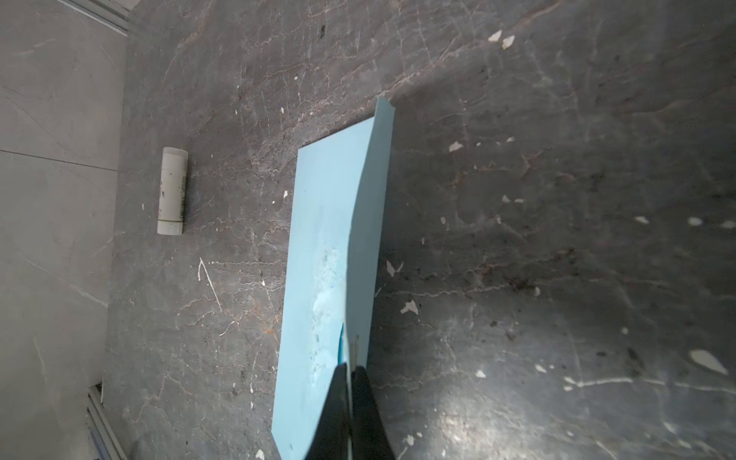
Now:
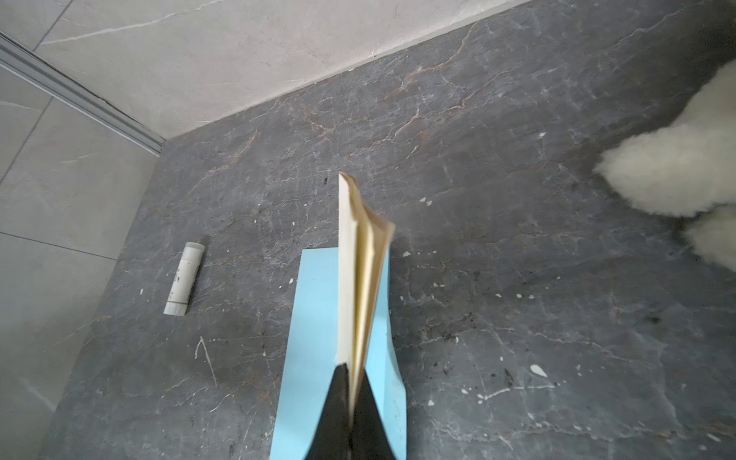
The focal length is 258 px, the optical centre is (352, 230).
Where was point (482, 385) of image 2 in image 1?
[576, 365]
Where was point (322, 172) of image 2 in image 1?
[317, 16]
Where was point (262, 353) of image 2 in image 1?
[261, 282]
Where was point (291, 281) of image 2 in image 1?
[285, 194]
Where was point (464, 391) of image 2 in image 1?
[539, 368]
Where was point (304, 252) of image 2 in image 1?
[300, 152]
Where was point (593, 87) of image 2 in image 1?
out of view
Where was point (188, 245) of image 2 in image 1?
[165, 152]
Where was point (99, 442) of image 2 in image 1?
[140, 345]
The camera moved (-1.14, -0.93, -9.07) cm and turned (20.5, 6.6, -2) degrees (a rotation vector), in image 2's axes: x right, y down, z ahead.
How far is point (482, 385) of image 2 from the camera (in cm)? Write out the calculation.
In image 1: (576, 365)
Lens distortion: small, but non-square pixels can throw off triangulation
Depth by eye ~ 18.6 cm
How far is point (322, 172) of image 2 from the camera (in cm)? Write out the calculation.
In image 1: (317, 16)
Lens distortion: small, but non-square pixels can throw off triangulation
Depth by eye ~ 33.5 cm
